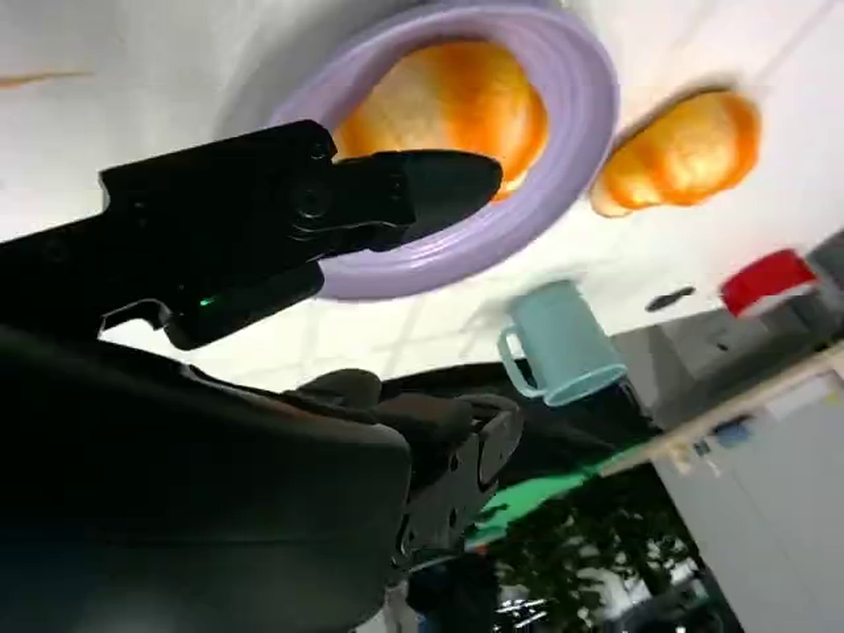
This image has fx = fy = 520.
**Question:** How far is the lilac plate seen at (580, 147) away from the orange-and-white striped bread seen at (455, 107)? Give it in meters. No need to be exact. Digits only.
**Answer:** 0.11

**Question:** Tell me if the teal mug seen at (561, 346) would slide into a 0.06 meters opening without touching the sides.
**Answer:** No.

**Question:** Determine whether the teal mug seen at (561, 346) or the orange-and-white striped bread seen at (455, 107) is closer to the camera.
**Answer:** orange-and-white striped bread

